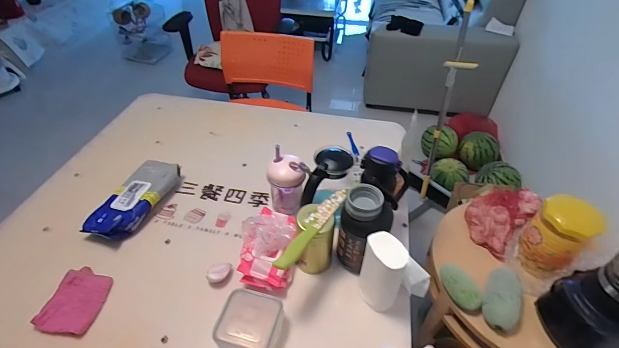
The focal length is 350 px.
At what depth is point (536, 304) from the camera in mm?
1000

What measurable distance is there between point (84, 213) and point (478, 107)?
2.298 m

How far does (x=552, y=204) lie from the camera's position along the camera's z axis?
0.977 meters

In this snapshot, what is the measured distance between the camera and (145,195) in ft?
2.872

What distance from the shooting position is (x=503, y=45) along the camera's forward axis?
6.964 ft

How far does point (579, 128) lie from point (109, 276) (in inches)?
81.03

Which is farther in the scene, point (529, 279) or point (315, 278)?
point (529, 279)

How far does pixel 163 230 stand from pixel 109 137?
1.423ft

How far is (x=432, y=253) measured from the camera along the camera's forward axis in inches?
45.57

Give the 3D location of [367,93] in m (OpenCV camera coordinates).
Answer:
(0.416, -0.578, 2.469)

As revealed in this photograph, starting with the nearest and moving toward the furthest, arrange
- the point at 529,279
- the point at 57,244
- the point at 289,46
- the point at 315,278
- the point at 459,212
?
the point at 315,278 → the point at 57,244 → the point at 529,279 → the point at 459,212 → the point at 289,46

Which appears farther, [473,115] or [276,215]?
[473,115]

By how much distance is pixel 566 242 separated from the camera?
100.1 centimetres

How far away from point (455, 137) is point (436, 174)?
333 millimetres

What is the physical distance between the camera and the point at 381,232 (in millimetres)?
656

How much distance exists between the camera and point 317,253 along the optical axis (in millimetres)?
727

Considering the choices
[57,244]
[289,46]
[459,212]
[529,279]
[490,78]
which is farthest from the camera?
[490,78]

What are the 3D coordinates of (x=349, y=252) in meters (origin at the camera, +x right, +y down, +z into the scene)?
(0.085, 0.167, 0.733)

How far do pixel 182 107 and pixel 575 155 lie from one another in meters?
1.903

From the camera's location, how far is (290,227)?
0.799 metres

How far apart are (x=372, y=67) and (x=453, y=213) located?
1410 millimetres

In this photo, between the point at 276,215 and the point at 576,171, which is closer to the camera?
the point at 276,215

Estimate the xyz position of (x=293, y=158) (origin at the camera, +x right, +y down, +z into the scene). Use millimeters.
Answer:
(-40, -40, 878)
